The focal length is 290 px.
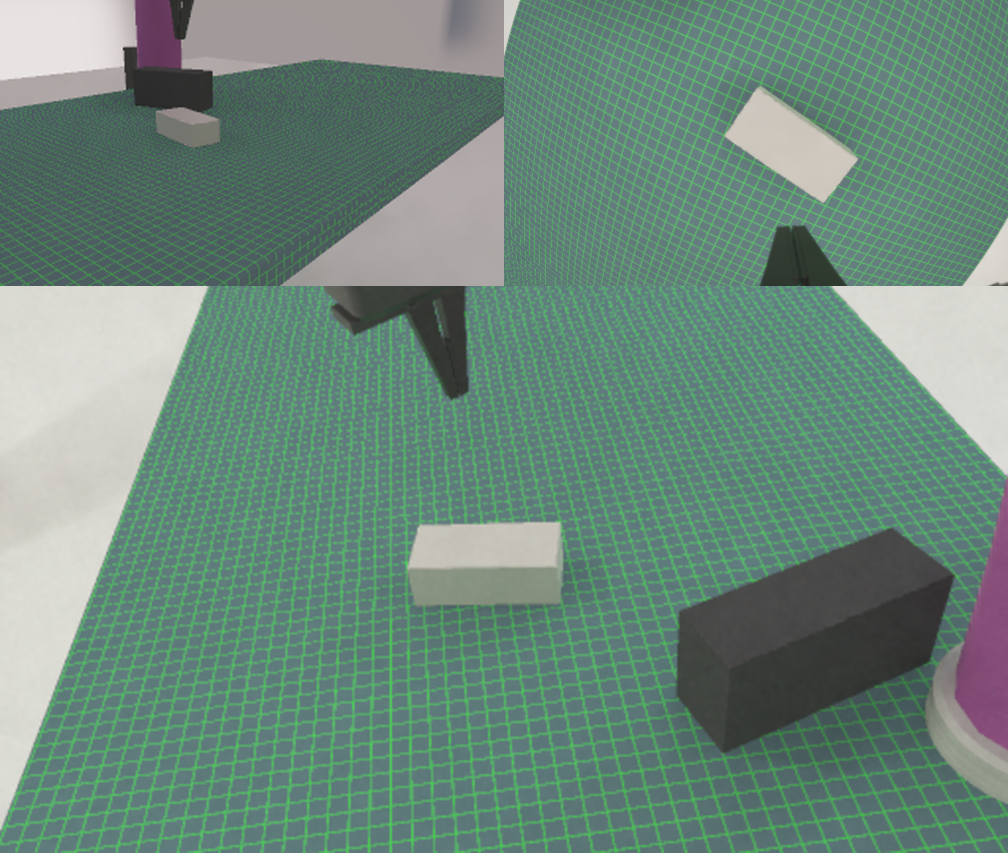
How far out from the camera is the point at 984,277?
0.903 meters

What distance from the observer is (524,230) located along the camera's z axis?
278 mm

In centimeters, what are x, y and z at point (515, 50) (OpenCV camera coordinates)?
(-25.6, -8.8, 22.6)

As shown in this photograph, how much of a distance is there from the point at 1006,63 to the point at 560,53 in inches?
15.72

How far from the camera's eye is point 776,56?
202 mm

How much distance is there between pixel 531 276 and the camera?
0.981 feet

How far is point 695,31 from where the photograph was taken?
204mm

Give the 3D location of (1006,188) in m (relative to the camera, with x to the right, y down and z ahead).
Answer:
(0.234, 0.051, 0.204)

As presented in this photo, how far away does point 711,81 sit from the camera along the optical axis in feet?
0.693

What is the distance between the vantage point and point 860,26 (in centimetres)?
19.0

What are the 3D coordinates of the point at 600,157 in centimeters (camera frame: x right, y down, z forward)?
(-13.9, 1.6, 23.7)

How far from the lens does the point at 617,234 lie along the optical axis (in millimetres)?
254

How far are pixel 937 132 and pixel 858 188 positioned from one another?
7.8 cm

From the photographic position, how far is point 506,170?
0.856 ft
